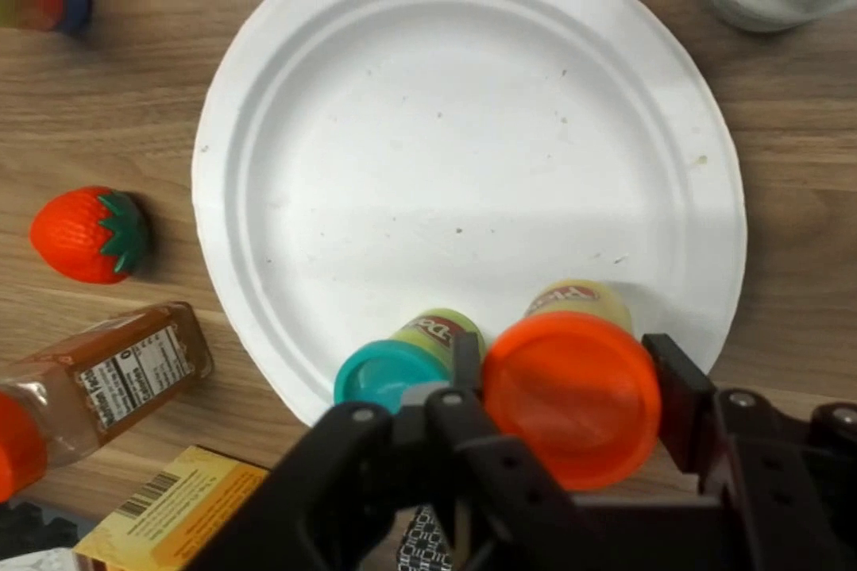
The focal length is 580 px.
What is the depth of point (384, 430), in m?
0.115
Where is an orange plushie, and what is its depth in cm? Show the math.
Pixel: (84, 235)
Edge pixels: (65, 193), (120, 280)
Size in pixels = √((120 − 65)² + (280 − 193)²) = 103 px
Actual size ≈ 4.4 cm
Distance = focal length × actual size / size in pixels = 580 × 4.4 / 103 = 24.8 cm
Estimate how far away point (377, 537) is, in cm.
11.7
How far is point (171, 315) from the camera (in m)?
0.289
